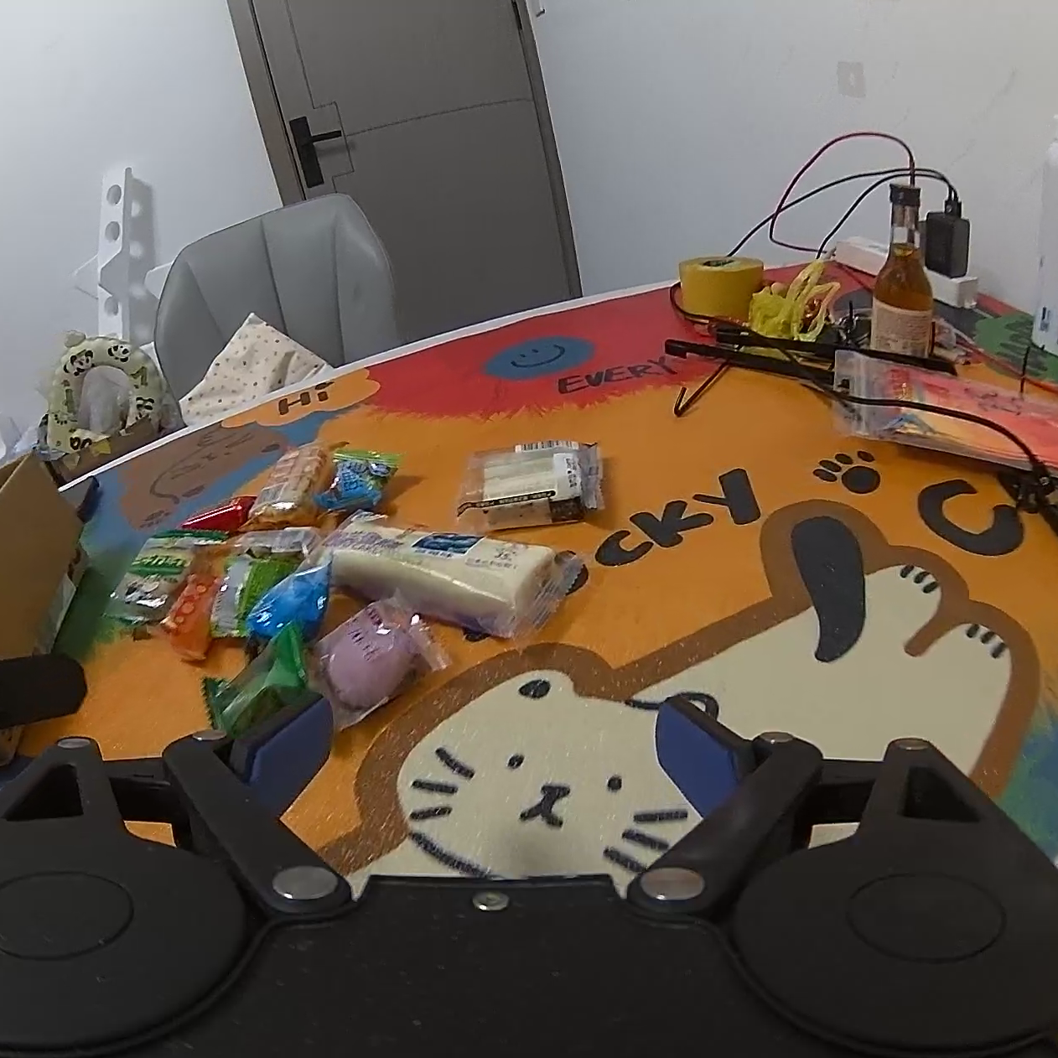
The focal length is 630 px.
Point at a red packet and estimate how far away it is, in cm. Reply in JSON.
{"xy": [993, 412], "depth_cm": 28.9}
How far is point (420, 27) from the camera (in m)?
1.367
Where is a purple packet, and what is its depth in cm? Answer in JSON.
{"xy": [369, 659], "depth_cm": 24.0}
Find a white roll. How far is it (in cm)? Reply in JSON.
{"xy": [448, 571], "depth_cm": 26.7}
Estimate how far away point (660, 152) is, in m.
1.137
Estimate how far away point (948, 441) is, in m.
0.272
